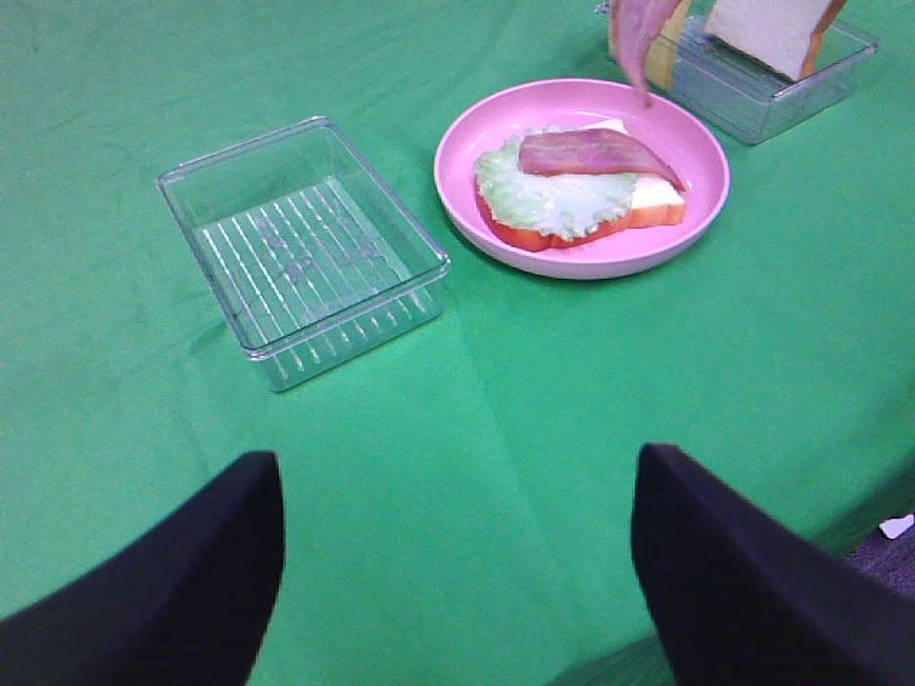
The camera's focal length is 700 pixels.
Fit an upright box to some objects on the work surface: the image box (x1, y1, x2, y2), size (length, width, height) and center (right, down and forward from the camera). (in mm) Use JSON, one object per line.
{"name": "clear plastic tray", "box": [159, 117, 450, 392], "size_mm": [192, 133, 51], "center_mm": [-104, -69, 478]}

